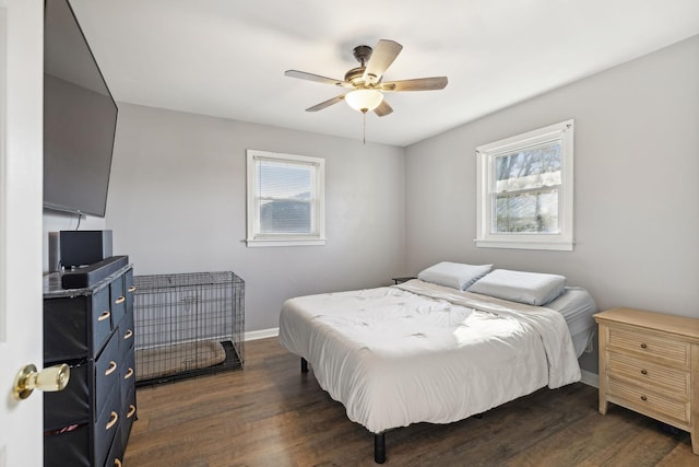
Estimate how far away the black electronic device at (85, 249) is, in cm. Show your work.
Edge pixels: (59, 249), (112, 249)
True span: about 28.1 cm
Span in the image = 112 - 59 = 53 px
Focal length: about 330 px
Distance from the camera = focal length * true span / span in the image = 330 * 28.1 / 53 = 175.0 cm
